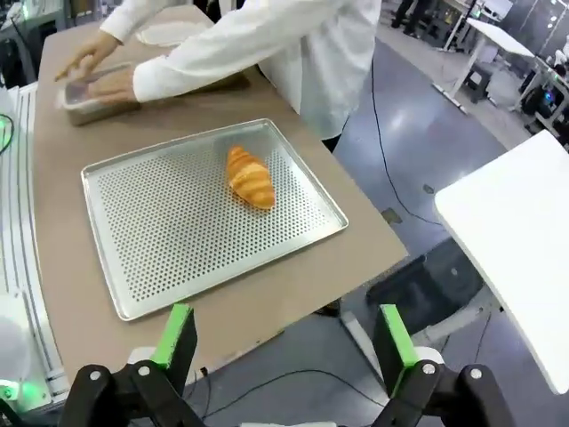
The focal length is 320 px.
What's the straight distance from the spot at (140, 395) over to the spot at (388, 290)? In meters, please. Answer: I get 1.380 m.
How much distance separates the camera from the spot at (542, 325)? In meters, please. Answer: Its depth is about 0.538 m.
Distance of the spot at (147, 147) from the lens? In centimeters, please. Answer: The camera is 58.7 cm from the spot at (147, 147).
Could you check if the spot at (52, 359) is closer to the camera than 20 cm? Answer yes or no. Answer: no
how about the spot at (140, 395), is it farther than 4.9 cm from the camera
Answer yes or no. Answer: yes
